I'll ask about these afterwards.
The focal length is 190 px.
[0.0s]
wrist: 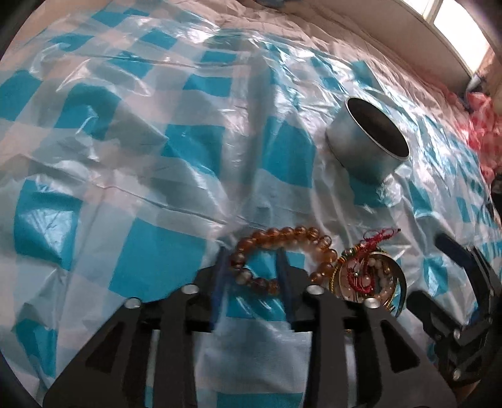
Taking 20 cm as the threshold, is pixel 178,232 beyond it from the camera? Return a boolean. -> False
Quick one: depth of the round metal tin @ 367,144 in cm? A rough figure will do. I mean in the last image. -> 15 cm.
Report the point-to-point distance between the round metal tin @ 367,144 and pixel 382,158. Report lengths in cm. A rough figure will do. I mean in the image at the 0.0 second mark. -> 2 cm.
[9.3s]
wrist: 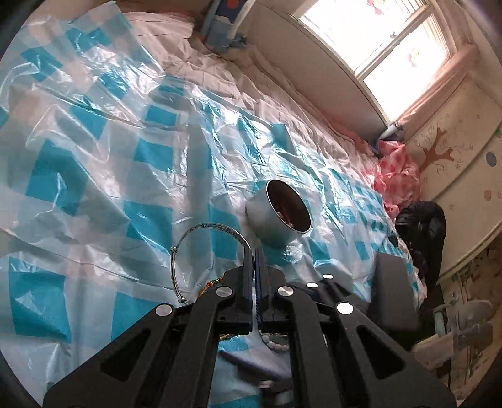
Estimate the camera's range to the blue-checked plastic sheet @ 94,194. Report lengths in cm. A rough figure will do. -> 13 cm.
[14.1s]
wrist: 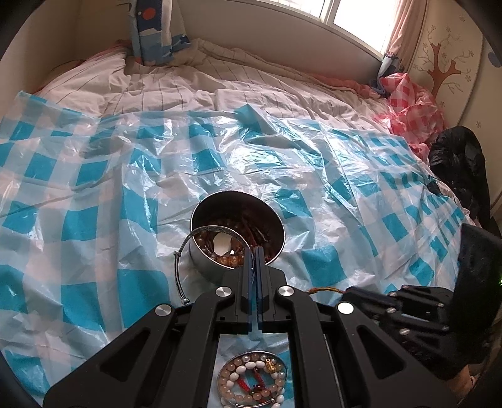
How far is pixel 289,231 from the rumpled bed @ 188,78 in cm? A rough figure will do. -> 66 cm.
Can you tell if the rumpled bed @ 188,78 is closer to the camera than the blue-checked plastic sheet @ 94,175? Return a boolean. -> False
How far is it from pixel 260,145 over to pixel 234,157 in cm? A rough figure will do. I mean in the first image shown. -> 2 cm.
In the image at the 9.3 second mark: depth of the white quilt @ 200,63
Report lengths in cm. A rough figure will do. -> 53 cm.
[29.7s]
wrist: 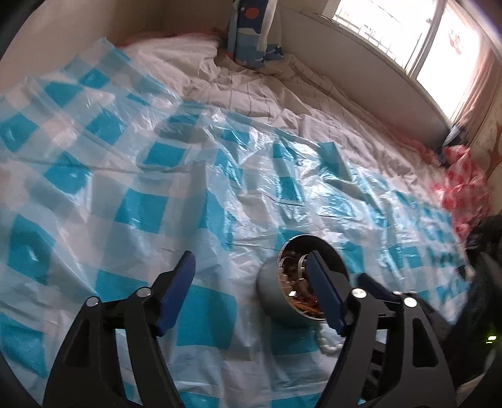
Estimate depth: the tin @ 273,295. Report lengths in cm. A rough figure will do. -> 17 cm.
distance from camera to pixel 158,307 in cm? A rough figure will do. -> 7 cm.
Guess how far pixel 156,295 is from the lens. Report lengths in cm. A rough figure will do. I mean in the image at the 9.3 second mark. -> 14 cm.
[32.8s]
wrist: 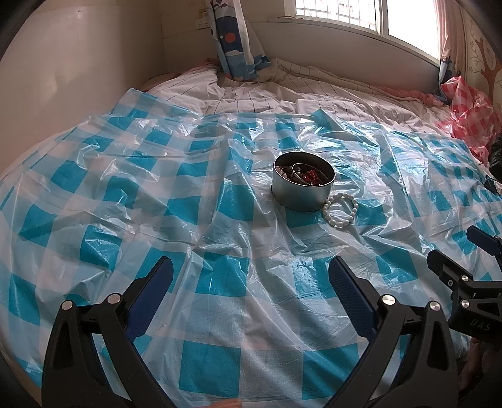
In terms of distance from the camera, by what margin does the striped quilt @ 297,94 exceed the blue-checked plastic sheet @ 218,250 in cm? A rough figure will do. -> 46 cm.
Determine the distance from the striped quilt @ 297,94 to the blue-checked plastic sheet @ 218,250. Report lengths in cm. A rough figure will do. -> 73 cm.
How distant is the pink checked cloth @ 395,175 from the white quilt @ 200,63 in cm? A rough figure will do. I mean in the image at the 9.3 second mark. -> 131 cm.
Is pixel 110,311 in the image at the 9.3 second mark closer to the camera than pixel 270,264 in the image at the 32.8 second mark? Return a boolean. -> True
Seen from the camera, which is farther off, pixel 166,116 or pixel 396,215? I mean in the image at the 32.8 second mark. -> Pixel 166,116.
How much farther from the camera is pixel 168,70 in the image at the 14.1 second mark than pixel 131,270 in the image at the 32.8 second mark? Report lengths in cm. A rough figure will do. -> 39 cm.
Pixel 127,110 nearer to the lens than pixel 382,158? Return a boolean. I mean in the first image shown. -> True
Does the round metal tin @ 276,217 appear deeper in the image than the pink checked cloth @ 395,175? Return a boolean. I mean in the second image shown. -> False
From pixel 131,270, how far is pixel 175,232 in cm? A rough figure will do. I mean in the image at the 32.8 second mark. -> 8 cm.
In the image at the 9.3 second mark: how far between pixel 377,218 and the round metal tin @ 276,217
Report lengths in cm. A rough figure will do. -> 71 cm.
